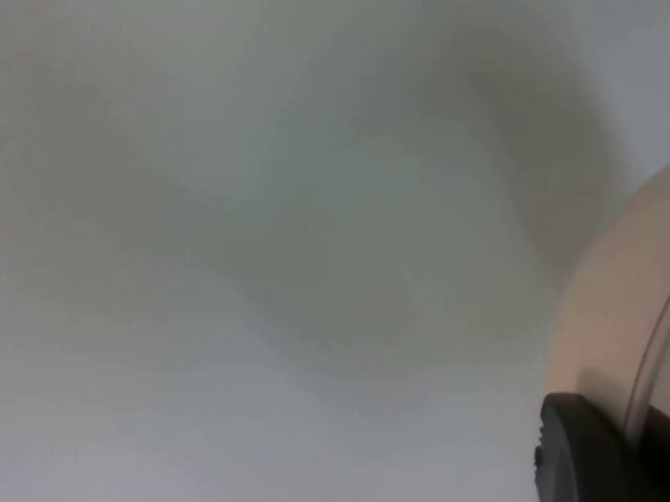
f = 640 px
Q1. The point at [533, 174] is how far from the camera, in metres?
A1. 0.248 metres.

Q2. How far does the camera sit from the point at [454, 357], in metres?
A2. 0.254 metres.

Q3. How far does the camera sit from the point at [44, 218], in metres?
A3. 0.227 metres.

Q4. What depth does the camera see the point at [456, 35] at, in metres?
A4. 0.238 metres.

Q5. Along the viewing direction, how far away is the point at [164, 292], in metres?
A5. 0.236 metres.

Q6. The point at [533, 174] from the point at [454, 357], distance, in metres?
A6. 0.077 metres.

